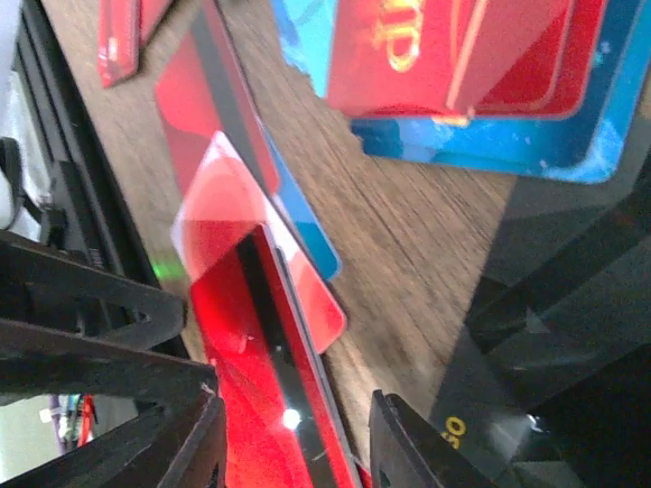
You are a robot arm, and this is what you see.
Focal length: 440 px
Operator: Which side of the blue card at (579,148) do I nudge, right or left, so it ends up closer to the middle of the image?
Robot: right
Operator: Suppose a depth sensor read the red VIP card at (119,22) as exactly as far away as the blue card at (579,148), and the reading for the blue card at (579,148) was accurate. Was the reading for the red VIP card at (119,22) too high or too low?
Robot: too low
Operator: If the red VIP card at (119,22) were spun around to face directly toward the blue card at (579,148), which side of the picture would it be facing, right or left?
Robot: right
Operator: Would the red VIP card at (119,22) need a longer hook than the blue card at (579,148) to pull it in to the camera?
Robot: yes
